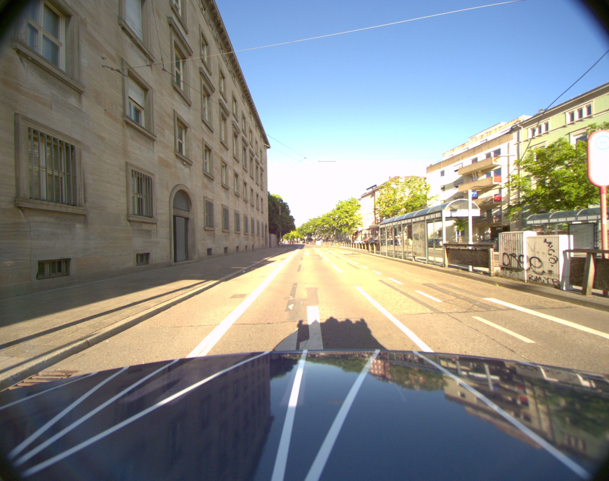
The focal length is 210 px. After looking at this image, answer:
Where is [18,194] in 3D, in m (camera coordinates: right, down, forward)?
(-7.41, -1.26, 5.52)

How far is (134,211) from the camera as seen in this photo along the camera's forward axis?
30.1 ft

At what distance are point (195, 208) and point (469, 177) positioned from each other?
1590 inches

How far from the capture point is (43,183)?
20.4 feet

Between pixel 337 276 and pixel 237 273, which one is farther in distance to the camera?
pixel 237 273

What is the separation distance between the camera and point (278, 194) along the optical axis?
202 feet

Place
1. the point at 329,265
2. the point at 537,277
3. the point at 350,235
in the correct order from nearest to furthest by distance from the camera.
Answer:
the point at 537,277 < the point at 329,265 < the point at 350,235

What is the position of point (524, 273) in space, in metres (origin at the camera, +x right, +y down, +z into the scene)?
(6.15, 0.84, 6.01)

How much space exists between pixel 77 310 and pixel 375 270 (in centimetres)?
1059

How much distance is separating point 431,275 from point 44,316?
11775 mm

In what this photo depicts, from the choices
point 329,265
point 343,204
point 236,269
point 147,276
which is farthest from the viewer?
point 343,204

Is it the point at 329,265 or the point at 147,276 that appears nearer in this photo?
the point at 147,276

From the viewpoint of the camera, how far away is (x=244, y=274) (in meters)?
11.1

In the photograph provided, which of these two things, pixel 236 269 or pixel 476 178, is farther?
pixel 476 178

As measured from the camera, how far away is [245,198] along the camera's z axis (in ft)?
88.2

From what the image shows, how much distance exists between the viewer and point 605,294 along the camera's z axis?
443 centimetres

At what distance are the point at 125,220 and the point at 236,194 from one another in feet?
46.6

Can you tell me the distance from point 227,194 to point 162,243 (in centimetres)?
1026

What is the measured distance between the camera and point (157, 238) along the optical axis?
10.7 meters

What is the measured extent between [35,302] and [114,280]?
2717 millimetres

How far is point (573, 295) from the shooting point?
5.22m

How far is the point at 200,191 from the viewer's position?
1507cm

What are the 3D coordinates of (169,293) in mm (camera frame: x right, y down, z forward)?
(-4287, 1596, 6710)
